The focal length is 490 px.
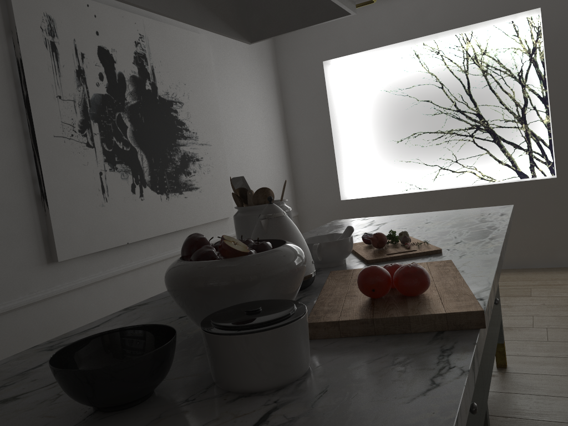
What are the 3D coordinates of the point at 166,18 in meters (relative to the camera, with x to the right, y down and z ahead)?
(-0.77, -1.28, 3.23)

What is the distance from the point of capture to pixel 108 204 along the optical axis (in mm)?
2606

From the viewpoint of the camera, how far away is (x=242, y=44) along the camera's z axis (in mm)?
4078

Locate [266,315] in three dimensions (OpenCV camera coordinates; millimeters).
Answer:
(-24, 144, 690)

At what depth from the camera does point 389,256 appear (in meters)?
1.40

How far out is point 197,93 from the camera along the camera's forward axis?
3.39 metres

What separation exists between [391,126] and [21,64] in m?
3.25

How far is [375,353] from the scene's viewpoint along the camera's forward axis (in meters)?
0.75

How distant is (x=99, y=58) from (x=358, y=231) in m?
1.68

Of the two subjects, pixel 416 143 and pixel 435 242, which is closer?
pixel 435 242

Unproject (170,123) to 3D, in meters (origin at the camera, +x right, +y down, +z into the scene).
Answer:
(-0.72, -0.57, 3.11)

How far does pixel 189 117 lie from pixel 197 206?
60 cm

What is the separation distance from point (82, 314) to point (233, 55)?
2.38m

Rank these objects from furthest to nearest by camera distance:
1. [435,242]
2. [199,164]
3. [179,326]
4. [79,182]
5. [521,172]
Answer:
1. [521,172]
2. [199,164]
3. [79,182]
4. [435,242]
5. [179,326]

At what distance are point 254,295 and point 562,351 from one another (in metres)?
2.07

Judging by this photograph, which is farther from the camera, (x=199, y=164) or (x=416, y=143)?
(x=416, y=143)

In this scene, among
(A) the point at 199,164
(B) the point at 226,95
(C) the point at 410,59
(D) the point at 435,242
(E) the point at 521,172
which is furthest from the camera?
(C) the point at 410,59

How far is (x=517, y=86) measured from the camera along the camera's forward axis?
13.5 feet

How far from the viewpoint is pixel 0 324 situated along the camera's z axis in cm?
208

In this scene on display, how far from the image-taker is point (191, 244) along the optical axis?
0.94 meters

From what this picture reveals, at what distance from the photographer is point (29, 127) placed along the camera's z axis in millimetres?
2267

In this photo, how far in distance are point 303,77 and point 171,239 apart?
2191 millimetres

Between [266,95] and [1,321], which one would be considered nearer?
[1,321]
